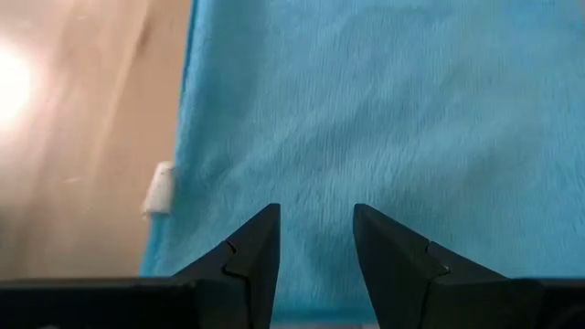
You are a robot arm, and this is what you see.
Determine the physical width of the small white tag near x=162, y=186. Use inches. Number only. 0.5
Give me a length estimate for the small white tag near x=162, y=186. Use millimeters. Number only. 25
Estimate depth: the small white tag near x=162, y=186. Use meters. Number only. 0.139
